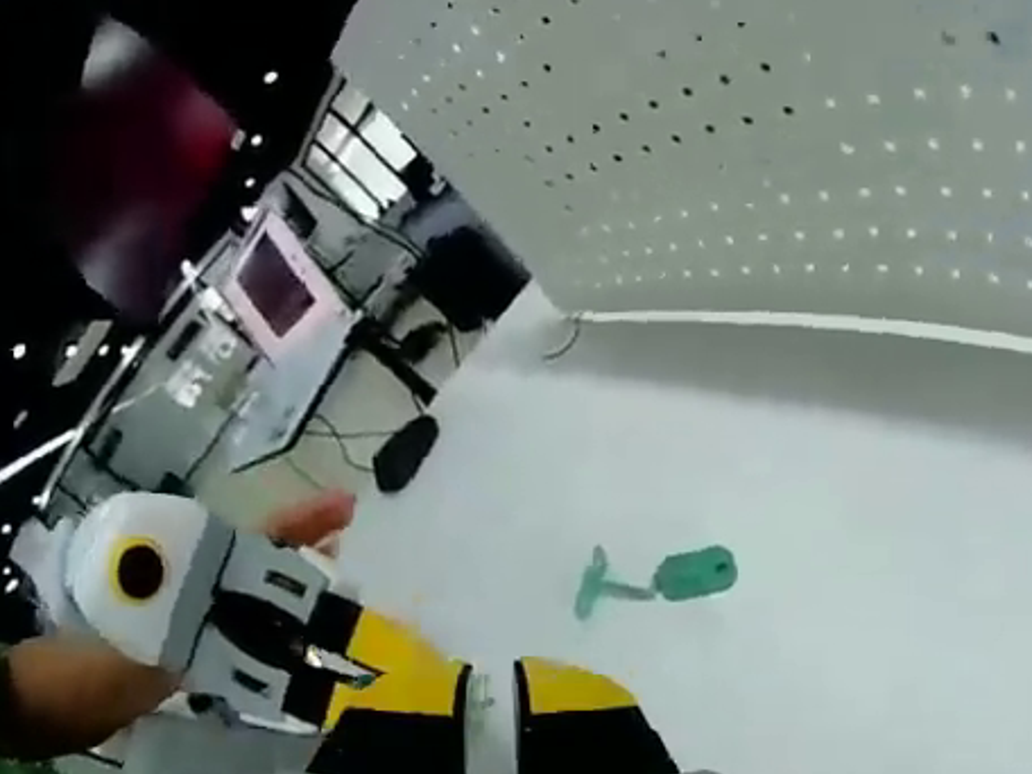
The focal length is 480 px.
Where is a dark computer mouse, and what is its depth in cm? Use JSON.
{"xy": [406, 449], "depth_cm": 53.0}
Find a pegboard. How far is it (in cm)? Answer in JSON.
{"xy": [743, 93], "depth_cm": 17.6}
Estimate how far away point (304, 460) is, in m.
3.275
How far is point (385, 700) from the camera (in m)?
0.081
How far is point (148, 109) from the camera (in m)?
0.401
